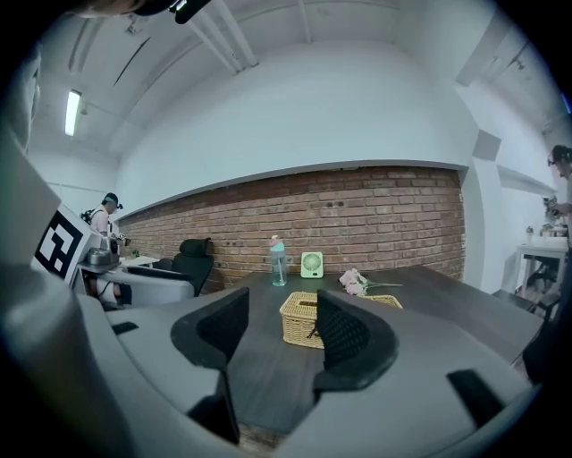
the point at [303, 293] vs the point at [338, 122], which is further away
=> the point at [338, 122]
Of the point at [364, 148] and the point at [192, 272], is the latter farther from the camera?
=> yes
Between the point at [338, 212] and the point at [192, 272], how far is it (cm)? No need to be exact. Don't use digits.
=> one hundred twelve centimetres
distance from camera to the point at [308, 212] (cm)? No need to be exact. Don't use digits.
=> eighty-eight centimetres
How far is it from the point at [308, 212] over to the point at [364, 148] (cm)? No need to be exact. Don't use digits.
=> fifty-three centimetres
How far is the point at [338, 212] from where the picture was taken (cm)? No need to be exact. Don't use digits.
=> eighty-three centimetres
Estimate depth: the point at [346, 182]. (in cm) No need to be exact. Don't use digits.
=> eighty-two centimetres
